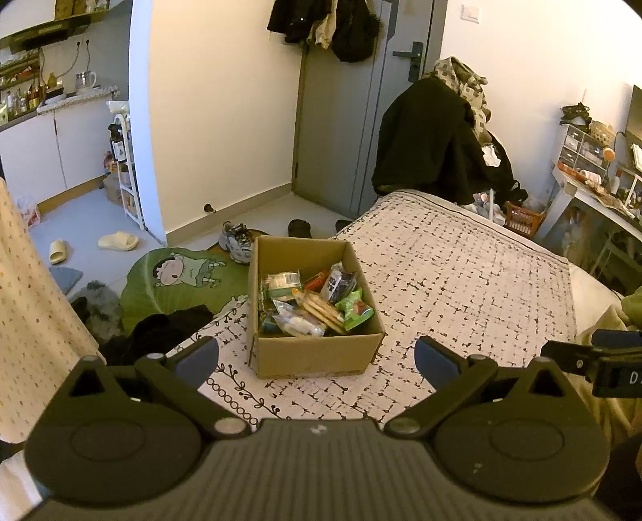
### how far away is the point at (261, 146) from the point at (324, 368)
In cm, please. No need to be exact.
145 centimeters

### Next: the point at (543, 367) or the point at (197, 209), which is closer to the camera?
The point at (543, 367)

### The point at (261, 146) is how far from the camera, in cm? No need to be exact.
153 centimeters

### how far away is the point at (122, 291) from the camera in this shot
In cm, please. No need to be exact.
103 centimeters

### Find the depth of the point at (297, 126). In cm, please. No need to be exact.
166 centimeters

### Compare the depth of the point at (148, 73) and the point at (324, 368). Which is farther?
The point at (148, 73)

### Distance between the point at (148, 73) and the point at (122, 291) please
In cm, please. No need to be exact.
89 centimeters

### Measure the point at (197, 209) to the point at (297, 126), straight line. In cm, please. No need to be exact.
79 centimeters

